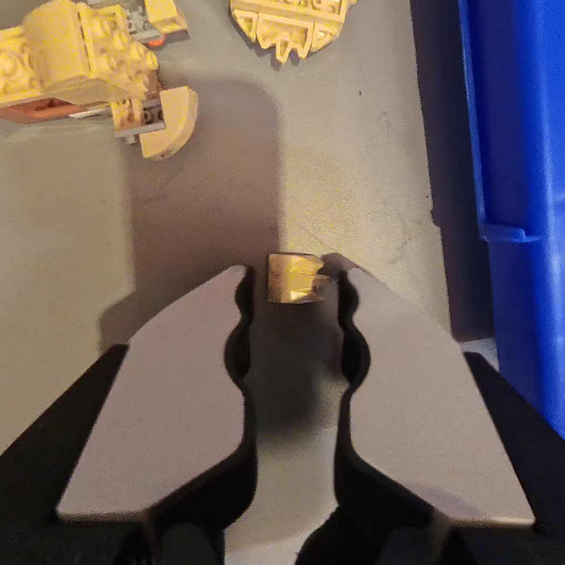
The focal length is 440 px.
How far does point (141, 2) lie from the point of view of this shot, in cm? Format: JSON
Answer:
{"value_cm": 12.4}
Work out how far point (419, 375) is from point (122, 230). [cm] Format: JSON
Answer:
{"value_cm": 10.5}
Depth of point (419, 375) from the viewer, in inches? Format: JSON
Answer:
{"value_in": 3.4}
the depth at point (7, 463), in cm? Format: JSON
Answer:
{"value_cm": 6.9}
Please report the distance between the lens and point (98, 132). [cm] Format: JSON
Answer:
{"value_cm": 14.1}
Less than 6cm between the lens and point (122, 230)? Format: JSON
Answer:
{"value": false}
